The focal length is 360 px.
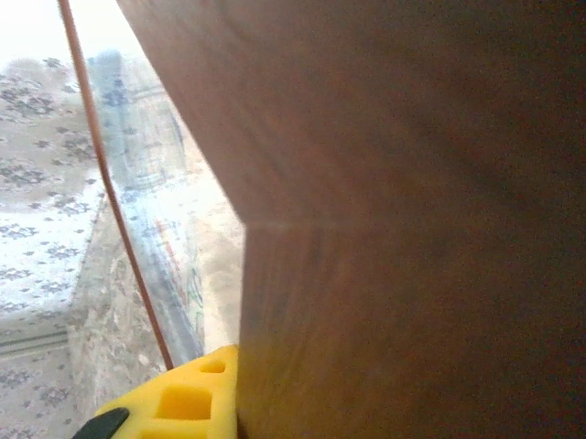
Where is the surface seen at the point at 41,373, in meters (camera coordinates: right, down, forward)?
(-0.504, 0.307, 0.707)

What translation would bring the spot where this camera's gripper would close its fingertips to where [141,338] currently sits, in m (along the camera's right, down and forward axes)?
(-0.168, 0.094, 0.294)

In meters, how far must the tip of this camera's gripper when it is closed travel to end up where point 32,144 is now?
0.491

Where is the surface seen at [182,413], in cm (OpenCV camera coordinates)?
(-1.9, 3.3, 6.1)

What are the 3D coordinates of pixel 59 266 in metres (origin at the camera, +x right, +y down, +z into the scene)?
(-0.435, 0.087, 0.658)

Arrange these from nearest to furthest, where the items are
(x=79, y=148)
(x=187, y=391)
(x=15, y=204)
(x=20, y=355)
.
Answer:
(x=187, y=391), (x=79, y=148), (x=15, y=204), (x=20, y=355)

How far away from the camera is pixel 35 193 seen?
499mm

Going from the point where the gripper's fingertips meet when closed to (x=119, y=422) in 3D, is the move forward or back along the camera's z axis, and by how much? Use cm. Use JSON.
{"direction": "back", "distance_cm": 3.8}

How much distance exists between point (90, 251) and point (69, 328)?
27.5 cm

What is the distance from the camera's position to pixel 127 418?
58 millimetres

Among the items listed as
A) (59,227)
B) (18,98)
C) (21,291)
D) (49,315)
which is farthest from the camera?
(49,315)

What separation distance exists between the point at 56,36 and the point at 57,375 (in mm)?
672

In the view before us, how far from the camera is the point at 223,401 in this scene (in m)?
0.063

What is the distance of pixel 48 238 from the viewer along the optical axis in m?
0.584

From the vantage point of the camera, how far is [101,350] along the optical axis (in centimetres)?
52.6

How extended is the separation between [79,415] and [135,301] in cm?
46.9

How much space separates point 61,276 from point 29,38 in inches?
19.04

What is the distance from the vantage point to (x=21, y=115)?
0.404 meters

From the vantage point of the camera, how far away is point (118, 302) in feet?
1.457

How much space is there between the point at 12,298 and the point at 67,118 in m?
0.456

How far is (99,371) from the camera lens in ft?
1.782

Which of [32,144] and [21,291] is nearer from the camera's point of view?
[32,144]

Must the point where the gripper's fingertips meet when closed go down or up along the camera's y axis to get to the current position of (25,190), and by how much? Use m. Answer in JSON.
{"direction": "up", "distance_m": 0.076}

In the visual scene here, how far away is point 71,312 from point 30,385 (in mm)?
171

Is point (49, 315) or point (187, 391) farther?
point (49, 315)

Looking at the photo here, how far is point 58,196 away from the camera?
0.521 m

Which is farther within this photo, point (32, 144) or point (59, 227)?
point (59, 227)
